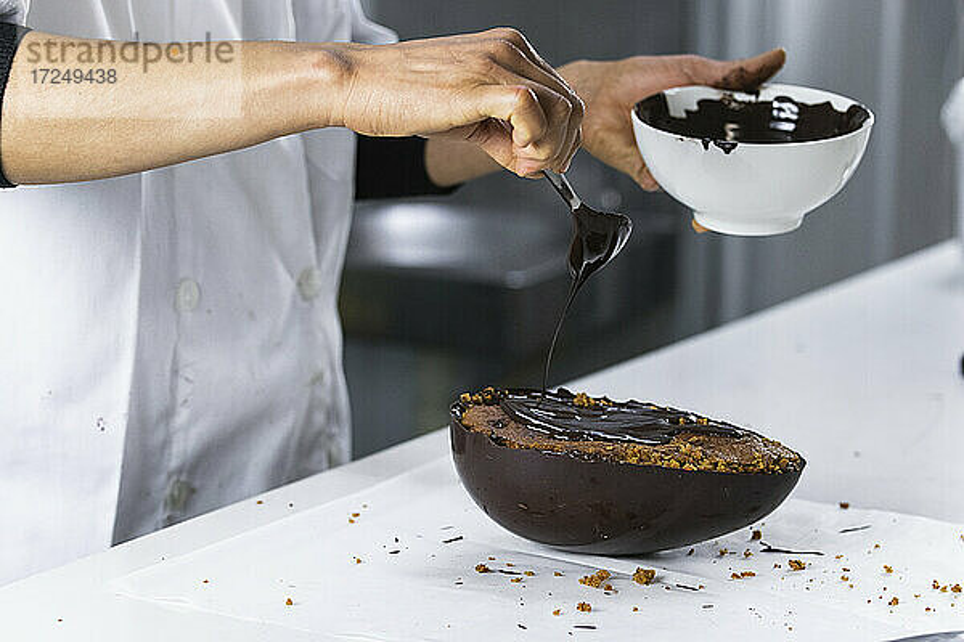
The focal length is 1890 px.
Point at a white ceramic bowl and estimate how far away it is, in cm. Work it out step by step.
Location: (751, 166)
Endpoints: (648, 166), (853, 169)
Size in pixels = √((853 − 648)² + (169 − 166)²) = 205 px
Real size ≈ 13.2 cm
Depth = focal length × real size ÷ size in pixels = 1890 × 13.2 ÷ 205 = 121.7 cm
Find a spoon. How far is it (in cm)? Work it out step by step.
Location: (590, 233)
Endpoints: (563, 174), (604, 265)
Size in pixels = √((604 − 563)² + (265 − 174)²) = 100 px
Real size ≈ 6.2 cm
Depth = focal length × real size ÷ size in pixels = 1890 × 6.2 ÷ 100 = 117.2 cm
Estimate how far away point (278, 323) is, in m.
1.336
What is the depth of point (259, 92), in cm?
100.2
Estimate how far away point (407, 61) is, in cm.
100.0
